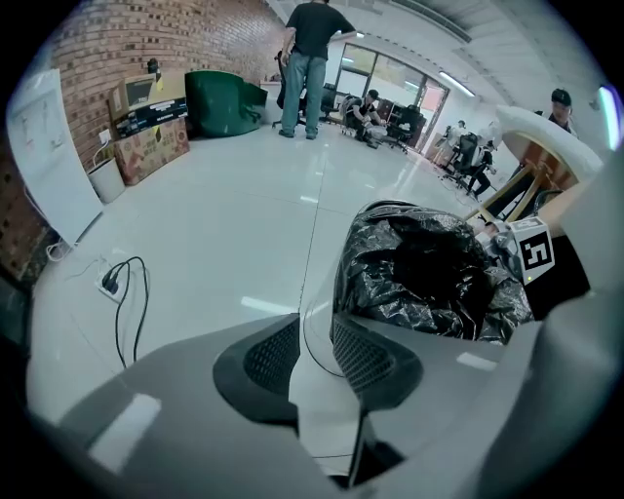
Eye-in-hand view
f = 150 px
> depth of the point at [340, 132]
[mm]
2640
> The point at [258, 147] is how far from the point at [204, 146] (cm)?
55.5
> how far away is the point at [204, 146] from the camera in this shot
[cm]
103.8
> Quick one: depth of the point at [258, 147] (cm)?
111.1
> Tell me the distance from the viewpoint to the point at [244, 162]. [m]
0.871
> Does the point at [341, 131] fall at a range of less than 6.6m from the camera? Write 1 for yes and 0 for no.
1
